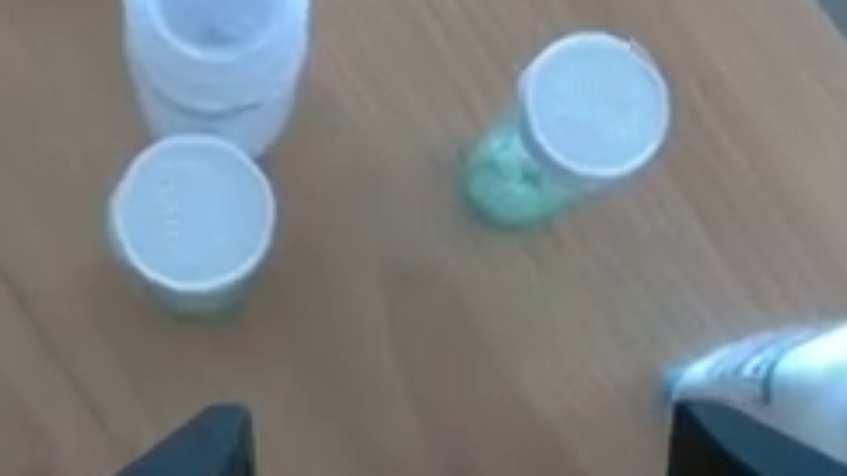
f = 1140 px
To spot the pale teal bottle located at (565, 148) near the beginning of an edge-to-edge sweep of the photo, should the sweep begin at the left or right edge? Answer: right
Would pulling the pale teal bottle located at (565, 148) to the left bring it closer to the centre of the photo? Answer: yes
